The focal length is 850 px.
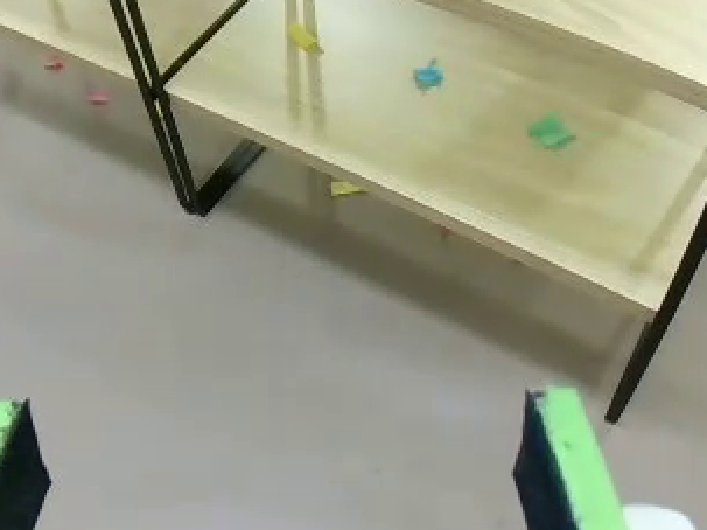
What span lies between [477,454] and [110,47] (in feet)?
1.417

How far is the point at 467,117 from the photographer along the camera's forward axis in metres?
0.586

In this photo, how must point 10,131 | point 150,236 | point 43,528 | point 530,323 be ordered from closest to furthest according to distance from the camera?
point 43,528
point 530,323
point 150,236
point 10,131

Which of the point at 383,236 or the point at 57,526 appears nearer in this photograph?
the point at 57,526

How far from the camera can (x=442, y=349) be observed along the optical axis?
668mm

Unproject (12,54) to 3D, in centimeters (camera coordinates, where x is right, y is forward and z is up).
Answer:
(-39.3, 89.6, 24.2)

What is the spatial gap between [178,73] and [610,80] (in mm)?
329

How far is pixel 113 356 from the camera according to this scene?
678 mm

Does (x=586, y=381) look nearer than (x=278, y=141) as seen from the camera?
No

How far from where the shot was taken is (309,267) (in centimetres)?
71.7

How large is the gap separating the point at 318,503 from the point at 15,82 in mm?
578

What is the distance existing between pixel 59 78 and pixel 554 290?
1.856 ft

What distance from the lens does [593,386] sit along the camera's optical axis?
0.642 metres

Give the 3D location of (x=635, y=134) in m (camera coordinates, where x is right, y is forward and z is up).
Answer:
(0.201, 0.568, 0.089)

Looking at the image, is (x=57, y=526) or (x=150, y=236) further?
(x=150, y=236)

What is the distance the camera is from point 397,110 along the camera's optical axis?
0.594m

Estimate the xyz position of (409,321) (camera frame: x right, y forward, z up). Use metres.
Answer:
(0.046, 0.682, -0.046)

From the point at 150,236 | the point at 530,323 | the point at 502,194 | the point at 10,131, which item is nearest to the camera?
the point at 502,194

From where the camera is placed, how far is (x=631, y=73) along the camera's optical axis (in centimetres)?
37.3

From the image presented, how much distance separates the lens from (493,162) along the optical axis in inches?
22.16

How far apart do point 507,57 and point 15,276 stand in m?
0.472

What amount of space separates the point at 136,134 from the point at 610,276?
1.649 ft

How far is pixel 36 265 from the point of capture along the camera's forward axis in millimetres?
732
